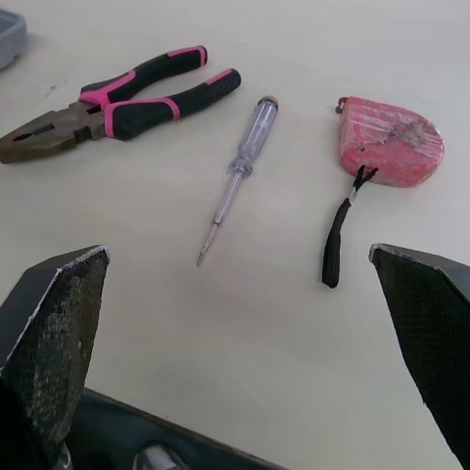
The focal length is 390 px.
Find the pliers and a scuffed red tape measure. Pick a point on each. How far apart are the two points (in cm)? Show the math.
Pliers: at (106, 112), depth ≈ 21.9 cm
Scuffed red tape measure: at (386, 137), depth ≈ 22.1 cm
Gap in the image plane ≈ 16.2 cm
Depth gap = 22.1 - 21.9 = 0.2 cm
Total distance = sqrt(gap in the image plane^2 + depth gap^2) = sqrt(16.2^2 + 0.2^2) = 16.2 cm
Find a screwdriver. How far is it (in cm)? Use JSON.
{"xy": [240, 166], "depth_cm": 21.2}
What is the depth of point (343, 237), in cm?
18.9
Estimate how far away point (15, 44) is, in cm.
25.8
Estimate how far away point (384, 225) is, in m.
0.193
